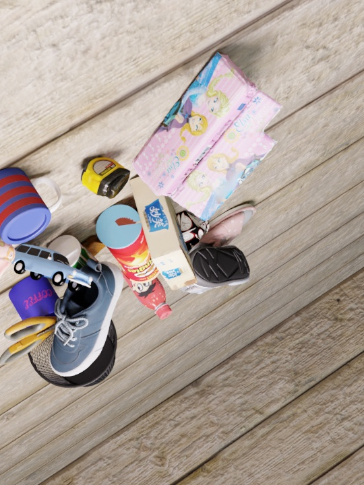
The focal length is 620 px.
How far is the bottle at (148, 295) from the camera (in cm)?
134.3
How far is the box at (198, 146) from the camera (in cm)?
94.0
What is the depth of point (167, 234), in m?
1.085
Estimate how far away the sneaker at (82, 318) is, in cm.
105.1
